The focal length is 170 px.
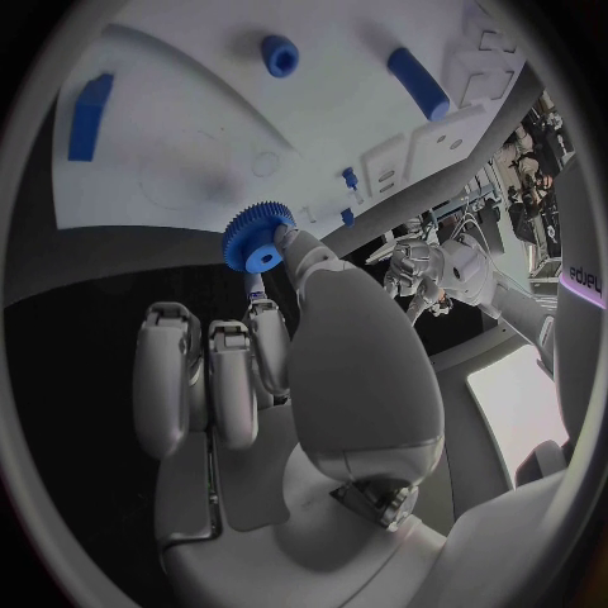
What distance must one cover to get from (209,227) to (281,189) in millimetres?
85

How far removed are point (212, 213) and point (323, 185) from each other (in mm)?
128

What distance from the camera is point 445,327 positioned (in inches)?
85.40

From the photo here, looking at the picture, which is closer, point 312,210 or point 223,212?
point 223,212

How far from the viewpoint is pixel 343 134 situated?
0.116m

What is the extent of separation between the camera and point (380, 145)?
139 millimetres

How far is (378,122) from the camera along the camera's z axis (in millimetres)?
108

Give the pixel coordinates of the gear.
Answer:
[259,240]

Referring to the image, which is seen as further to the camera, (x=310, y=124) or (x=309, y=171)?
(x=309, y=171)

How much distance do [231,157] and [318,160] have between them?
82mm

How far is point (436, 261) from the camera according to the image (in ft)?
0.830

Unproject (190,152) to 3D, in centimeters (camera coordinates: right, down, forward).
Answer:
(-7.1, -7.9, 8.2)

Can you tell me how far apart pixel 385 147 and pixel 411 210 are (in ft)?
1.372

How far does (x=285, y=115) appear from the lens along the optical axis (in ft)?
0.286

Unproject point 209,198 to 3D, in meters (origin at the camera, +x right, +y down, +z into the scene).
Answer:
(-0.080, -0.075, 0.130)

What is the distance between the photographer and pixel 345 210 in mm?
269

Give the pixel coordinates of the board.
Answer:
(190, 115)

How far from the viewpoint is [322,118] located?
0.314ft

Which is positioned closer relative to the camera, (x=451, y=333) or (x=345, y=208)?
(x=345, y=208)
